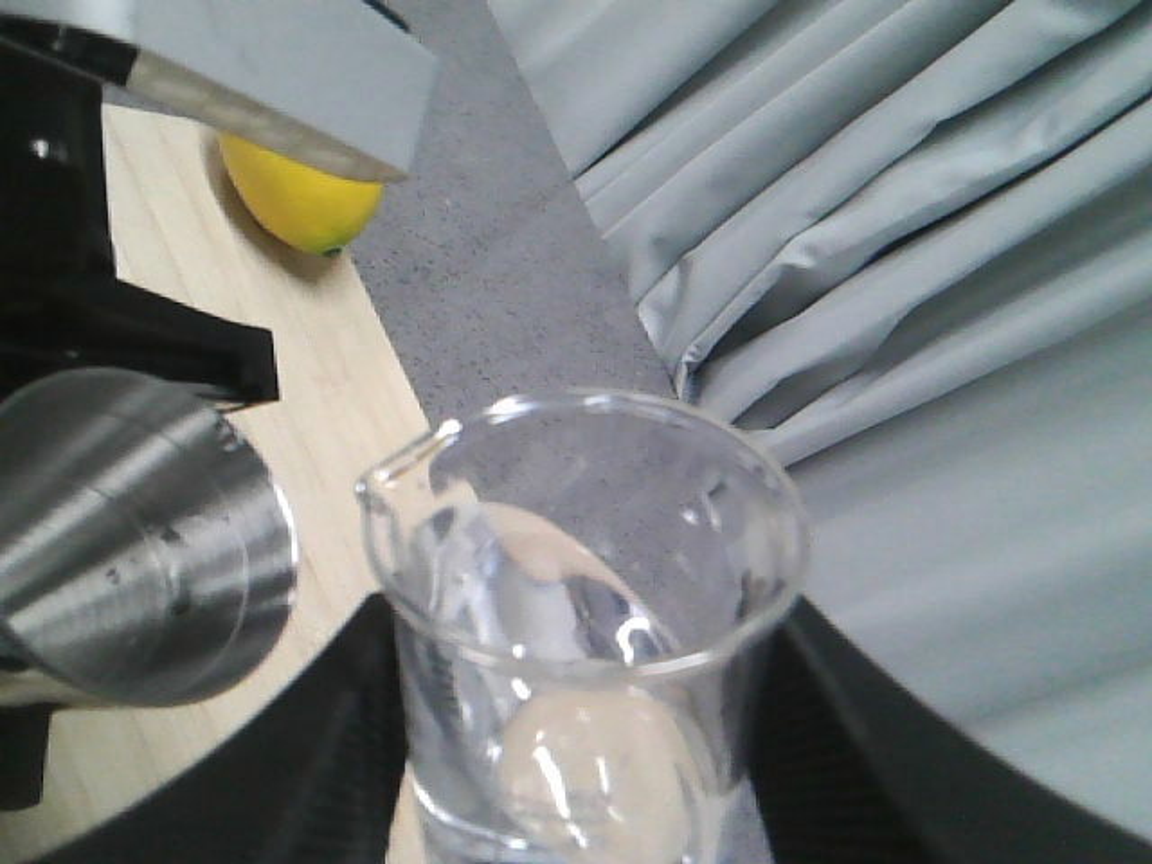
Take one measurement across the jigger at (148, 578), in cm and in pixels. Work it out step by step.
Physical span ≈ 4.6 cm
Edges: (148, 377), (148, 708)
Apparent span = 708 − 377 = 331 px
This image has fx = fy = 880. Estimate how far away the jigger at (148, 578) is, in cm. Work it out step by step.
Depth = focal length × physical span / apparent span = 880 × 4.6 / 331 = 12.2 cm
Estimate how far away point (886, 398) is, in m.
0.62
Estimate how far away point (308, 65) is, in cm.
13.1
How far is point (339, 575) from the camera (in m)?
0.34
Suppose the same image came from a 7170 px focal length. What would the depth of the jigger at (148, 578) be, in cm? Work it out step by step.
Depth = focal length × physical span / apparent span = 7170 × 4.6 / 331 = 99.6 cm
